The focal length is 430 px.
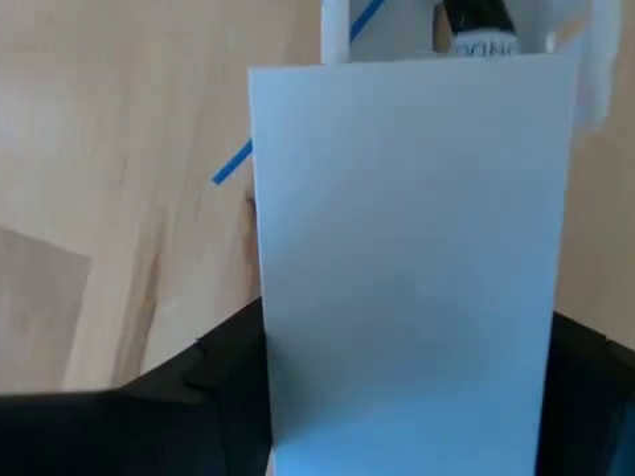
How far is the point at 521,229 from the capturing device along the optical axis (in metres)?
0.066

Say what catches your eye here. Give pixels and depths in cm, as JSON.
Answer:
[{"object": "flat white cover strip", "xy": [413, 251], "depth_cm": 7.0}]

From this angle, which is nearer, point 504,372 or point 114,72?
point 504,372

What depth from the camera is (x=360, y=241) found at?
0.234ft

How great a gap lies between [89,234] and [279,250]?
0.086 m

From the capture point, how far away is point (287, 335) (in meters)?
0.077

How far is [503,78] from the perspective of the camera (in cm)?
6.2

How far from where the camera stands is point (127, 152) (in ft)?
0.431

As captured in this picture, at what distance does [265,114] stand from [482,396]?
6.1 cm

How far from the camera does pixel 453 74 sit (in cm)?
6.4

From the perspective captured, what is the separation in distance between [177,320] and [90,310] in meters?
0.028

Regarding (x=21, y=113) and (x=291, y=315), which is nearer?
(x=291, y=315)

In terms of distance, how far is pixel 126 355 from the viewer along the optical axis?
13.5cm

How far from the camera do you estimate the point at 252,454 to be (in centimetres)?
7.6

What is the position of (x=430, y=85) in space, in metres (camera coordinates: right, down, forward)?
(0.017, -0.024, 0.065)

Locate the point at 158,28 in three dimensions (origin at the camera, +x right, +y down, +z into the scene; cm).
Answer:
(-4.7, -6.2, 12.8)

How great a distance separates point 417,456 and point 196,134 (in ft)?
0.334

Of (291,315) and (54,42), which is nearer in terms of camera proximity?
(291,315)
